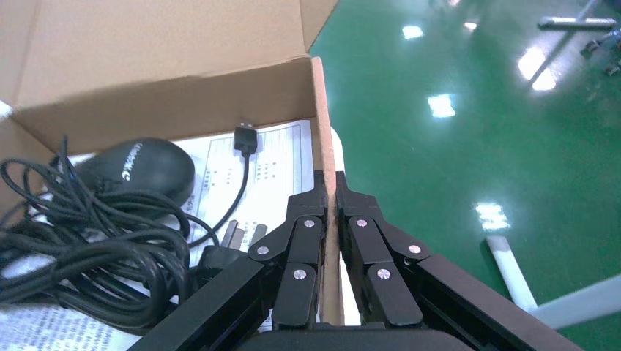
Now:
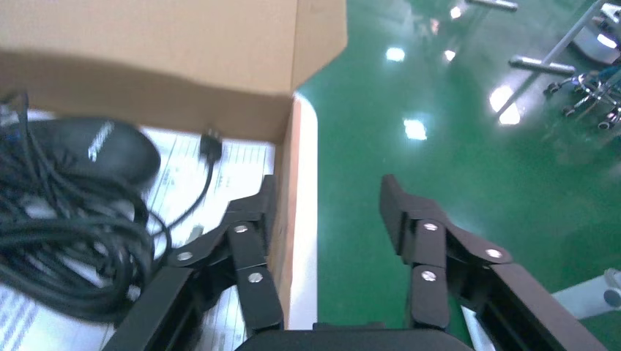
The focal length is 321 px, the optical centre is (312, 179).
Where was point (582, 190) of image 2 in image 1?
out of view
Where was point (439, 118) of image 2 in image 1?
[466, 95]
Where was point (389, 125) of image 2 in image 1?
[413, 111]
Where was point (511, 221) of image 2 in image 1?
[556, 197]
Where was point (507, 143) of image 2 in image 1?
[544, 113]
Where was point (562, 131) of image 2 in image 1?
[607, 90]
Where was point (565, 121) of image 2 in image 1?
[609, 80]
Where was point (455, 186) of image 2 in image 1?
[491, 166]
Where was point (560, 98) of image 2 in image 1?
[601, 56]
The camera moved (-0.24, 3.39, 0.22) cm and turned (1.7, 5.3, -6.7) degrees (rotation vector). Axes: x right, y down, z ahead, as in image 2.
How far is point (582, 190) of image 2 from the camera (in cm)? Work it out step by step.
Match in image 1: out of view, so can't triangulate
Estimated depth ≈ 147.5 cm
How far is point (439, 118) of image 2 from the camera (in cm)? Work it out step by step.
Match in image 1: (466, 95)
Lens distortion: small
Corrected for the turn = (466, 95) rotated by (-1.7, -5.3, 6.7) degrees = (438, 124)
Parallax in y = 124 − 118 = 6 px, too small to triangulate
Estimated depth ≈ 155.6 cm
